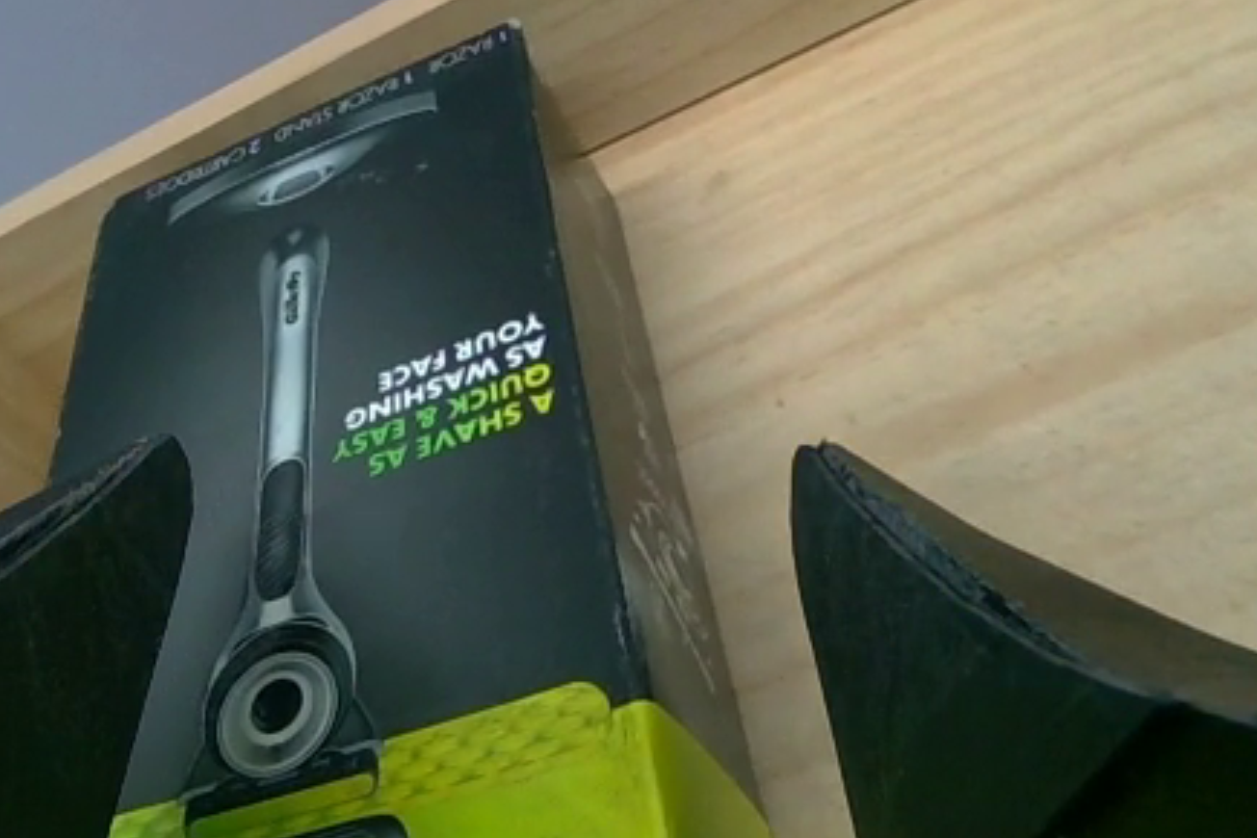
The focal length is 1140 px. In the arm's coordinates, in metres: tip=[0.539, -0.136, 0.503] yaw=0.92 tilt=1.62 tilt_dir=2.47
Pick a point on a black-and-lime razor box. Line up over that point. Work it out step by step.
Black-and-lime razor box: pixel (426, 351)
Going straight down, the gripper lands at: (523, 500)
Error right in the picture: about -0.018 m
Error up in the picture: about 0.033 m
Picture right, in the arm's axes = (cos(yaw), sin(yaw)) = (cos(0.92), sin(0.92)) = (0.606, 0.796)
Picture up, in the arm's axes = (-sin(yaw), cos(yaw)) = (-0.796, 0.606)
Move = error right * picture right + error up * picture up = -0.018 * (0.606, 0.796) + 0.033 * (-0.796, 0.606) = (-0.037, 0.006) m
Goal = tip + move = (0.539, -0.136) + (-0.037, 0.006) = (0.502, -0.130) m
Distance to move = sqrt((-0.037)^2 + 0.006^2) = 0.037 m
Already lined up (within 0.02 m)? 0.037 >= 0.02, so no
